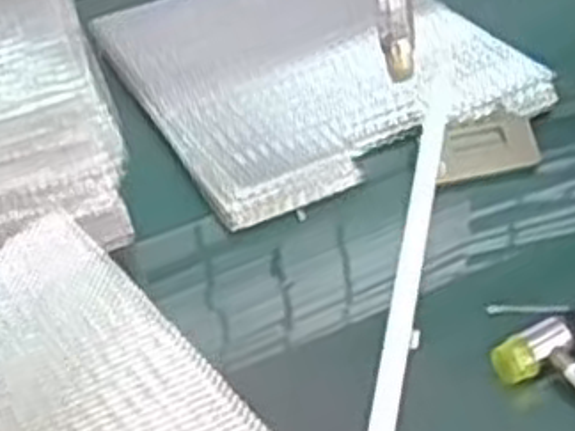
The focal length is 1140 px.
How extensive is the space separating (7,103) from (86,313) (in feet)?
0.44

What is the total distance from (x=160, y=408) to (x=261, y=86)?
0.43 metres

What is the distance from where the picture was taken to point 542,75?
88.2 cm

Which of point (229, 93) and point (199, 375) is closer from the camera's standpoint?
point (199, 375)

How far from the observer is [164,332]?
23.33 inches

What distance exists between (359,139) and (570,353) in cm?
25.4

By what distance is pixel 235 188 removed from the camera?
815 mm

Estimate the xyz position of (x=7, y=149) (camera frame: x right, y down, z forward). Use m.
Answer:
(-0.157, -0.037, 0.647)

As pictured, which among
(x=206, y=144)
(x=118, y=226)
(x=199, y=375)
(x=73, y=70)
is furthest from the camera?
(x=206, y=144)

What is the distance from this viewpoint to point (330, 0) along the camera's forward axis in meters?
1.05

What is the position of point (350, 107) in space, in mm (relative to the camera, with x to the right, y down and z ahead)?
(49, -84, 883)

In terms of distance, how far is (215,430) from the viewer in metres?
0.54

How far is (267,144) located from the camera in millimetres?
858

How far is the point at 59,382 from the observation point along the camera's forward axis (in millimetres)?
603

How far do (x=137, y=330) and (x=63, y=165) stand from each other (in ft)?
0.39

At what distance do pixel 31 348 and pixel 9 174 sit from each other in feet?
0.33

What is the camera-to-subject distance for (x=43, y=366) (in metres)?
0.61

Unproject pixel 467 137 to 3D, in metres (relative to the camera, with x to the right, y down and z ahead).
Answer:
(0.134, -0.058, 0.844)

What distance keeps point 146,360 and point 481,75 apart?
0.42 metres

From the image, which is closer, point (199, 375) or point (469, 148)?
point (199, 375)

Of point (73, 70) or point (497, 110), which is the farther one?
point (497, 110)

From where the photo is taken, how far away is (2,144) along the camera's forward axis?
0.65 metres

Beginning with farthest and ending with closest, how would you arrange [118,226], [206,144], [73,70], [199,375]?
[206,144]
[118,226]
[73,70]
[199,375]
